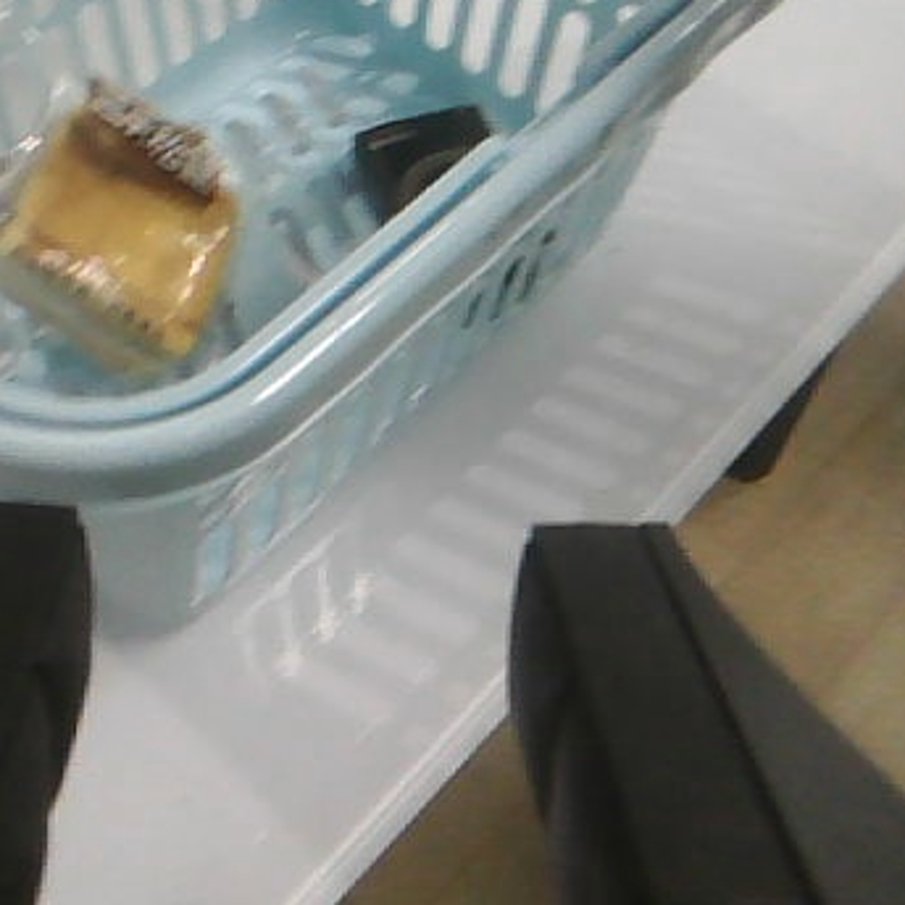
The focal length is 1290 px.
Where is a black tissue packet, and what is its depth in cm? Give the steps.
Position in the image: (403, 156)
Opposite edges: (360, 183), (480, 112)
Apparent size = √((480 − 360)² + (183 − 112)²) = 139 px
True size ≈ 5.7 cm
Distance from the camera = focal length × true size / apparent size = 1290 × 5.7 / 139 = 52.9 cm
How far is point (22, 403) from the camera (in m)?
0.251
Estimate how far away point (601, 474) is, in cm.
45.5
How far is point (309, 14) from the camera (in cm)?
55.8
